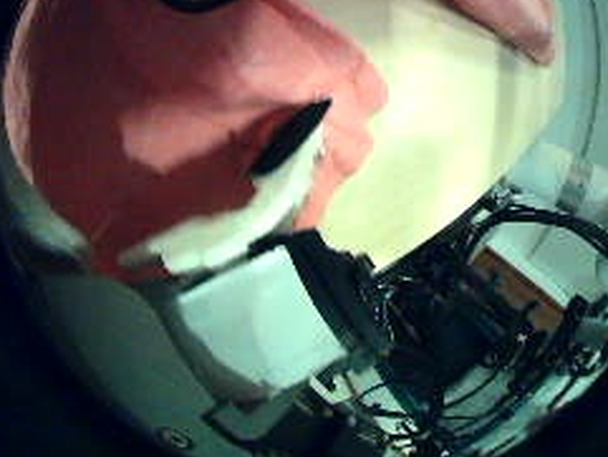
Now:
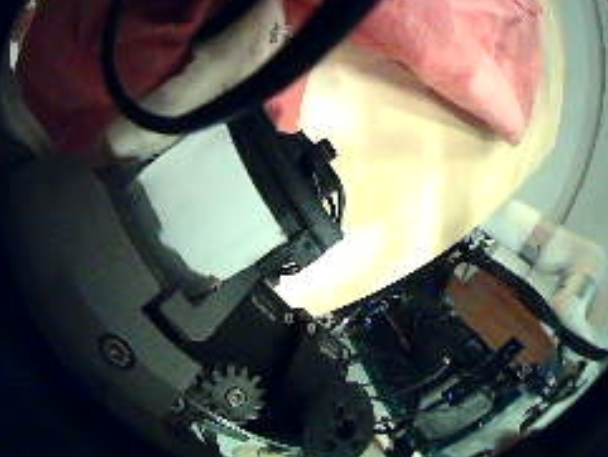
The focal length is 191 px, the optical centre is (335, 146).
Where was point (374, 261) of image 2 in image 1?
[420, 167]
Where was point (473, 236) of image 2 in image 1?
[499, 189]
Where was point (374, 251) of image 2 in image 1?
[423, 137]
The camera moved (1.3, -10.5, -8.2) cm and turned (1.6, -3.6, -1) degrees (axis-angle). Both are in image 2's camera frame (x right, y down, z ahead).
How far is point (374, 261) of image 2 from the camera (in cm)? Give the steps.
Same point in image 1: (420, 167)
Lens distortion: too large to triangulate
Estimated depth ~ 18.0 cm
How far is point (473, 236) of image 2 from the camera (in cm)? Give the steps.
Same point in image 1: (499, 189)
Lens distortion: too large to triangulate
Estimated depth ~ 33.5 cm
